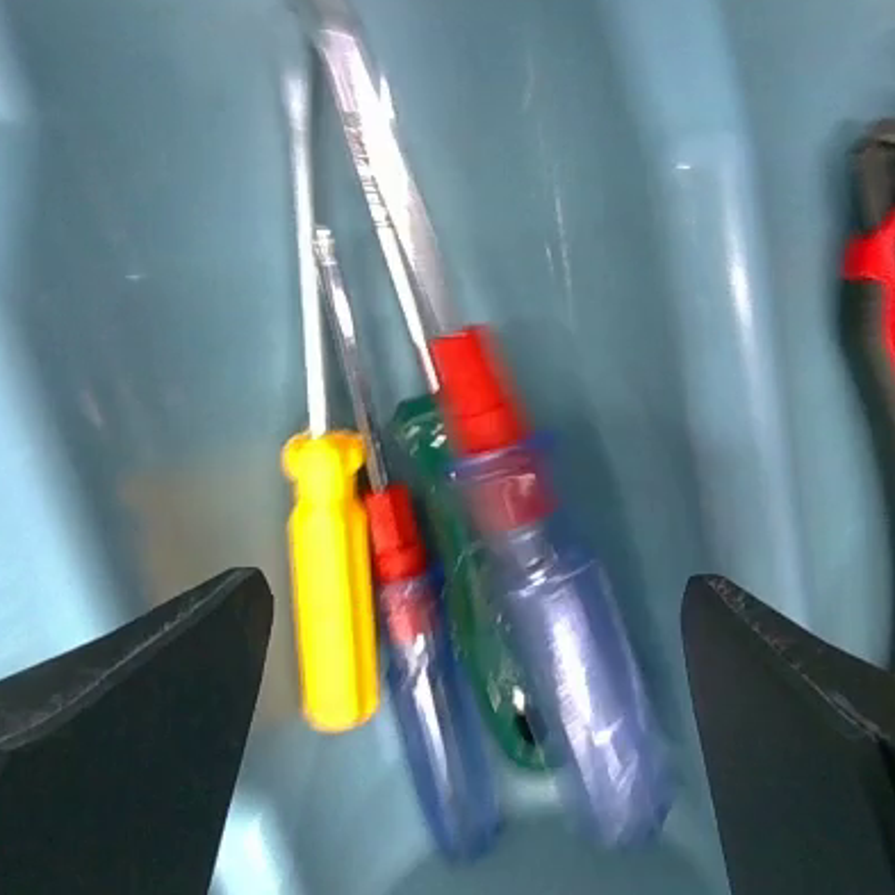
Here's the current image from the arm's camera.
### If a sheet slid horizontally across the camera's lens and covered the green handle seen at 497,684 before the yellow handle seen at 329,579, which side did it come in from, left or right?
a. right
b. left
a

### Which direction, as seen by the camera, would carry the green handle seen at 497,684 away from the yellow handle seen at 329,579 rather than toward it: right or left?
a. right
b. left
a

